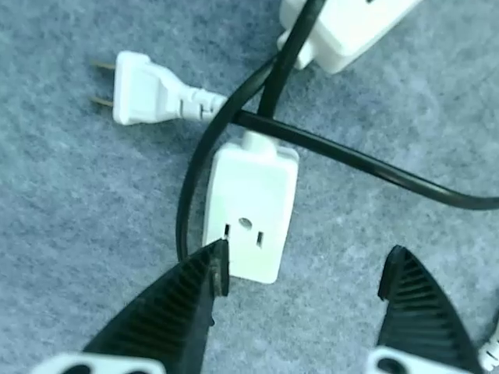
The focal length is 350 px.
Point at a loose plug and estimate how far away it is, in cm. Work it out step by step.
Position in the image: (149, 89)
Endpoints: (137, 123), (166, 68)
Size in the image = sqrt((166 - 137)^2 + (123 - 68)^2) = 62 px
Real size: about 2.2 cm
Distance from the camera = focal length * real size / size in the image = 350 * 2.2 / 62 = 12.4 cm
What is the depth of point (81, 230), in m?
0.15
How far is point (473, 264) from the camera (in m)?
0.15
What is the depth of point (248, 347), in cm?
16.3
